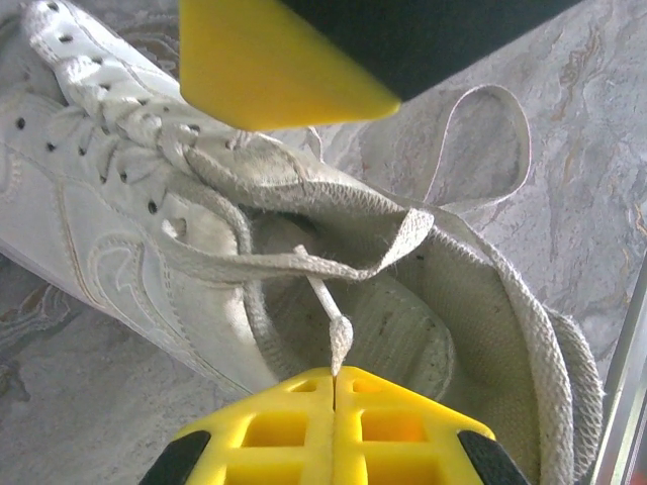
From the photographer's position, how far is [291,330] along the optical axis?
4.44 inches

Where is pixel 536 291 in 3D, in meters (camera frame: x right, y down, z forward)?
(0.114, 0.026, 0.216)

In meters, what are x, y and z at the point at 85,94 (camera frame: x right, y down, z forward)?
(-0.069, -0.042, 0.111)

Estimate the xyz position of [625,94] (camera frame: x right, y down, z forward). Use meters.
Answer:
(0.188, -0.094, 0.248)

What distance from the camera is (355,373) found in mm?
86

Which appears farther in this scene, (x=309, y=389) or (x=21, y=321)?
(x=21, y=321)

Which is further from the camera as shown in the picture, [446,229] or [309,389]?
[446,229]

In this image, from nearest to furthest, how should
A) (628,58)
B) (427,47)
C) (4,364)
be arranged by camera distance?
1. (427,47)
2. (4,364)
3. (628,58)

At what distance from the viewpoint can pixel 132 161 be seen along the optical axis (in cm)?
10.0

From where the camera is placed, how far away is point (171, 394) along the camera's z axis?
0.178m

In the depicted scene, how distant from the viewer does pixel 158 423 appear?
0.175 meters

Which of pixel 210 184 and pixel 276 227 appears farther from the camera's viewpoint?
pixel 276 227

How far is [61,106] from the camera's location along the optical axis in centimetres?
12.0

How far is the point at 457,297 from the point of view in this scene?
12.0cm

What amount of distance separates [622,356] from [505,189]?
11.3 centimetres

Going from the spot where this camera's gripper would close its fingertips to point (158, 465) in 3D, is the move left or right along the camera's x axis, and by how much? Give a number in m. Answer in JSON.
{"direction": "left", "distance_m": 0.026}

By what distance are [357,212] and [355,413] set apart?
59 millimetres

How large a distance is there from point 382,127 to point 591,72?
0.479 feet

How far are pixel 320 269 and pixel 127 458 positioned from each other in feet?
0.481

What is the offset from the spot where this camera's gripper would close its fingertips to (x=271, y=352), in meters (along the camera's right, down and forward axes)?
(-0.016, -0.007, 0.010)

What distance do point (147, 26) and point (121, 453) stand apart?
207 mm

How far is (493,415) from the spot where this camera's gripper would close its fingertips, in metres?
0.047

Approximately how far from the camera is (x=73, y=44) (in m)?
0.124

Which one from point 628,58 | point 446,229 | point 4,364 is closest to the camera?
point 446,229

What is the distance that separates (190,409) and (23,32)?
0.509ft

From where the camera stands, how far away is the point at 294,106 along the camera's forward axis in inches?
2.51

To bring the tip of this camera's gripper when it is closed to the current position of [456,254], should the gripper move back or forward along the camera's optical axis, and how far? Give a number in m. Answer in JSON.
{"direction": "forward", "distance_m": 0.025}
